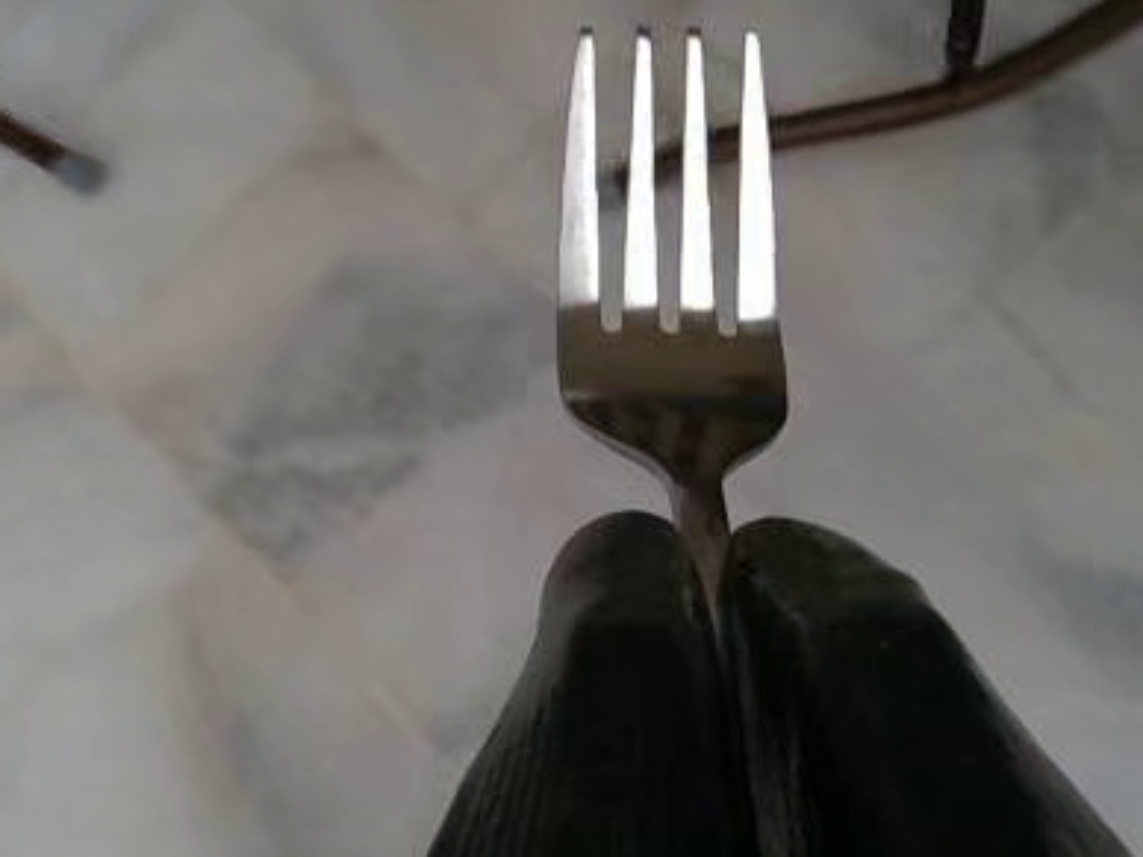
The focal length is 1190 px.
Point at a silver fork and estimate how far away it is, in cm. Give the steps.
Pixel: (687, 393)
Endpoints: (558, 319), (776, 319)
Size in pixels = 776 - 558 = 218 px
Actual size: about 2.2 cm
Depth = focal length * actual size / size in pixels = 1190 * 2.2 / 218 = 12.0 cm
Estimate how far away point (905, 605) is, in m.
0.082
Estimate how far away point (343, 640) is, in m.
0.727
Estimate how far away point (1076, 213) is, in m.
0.810
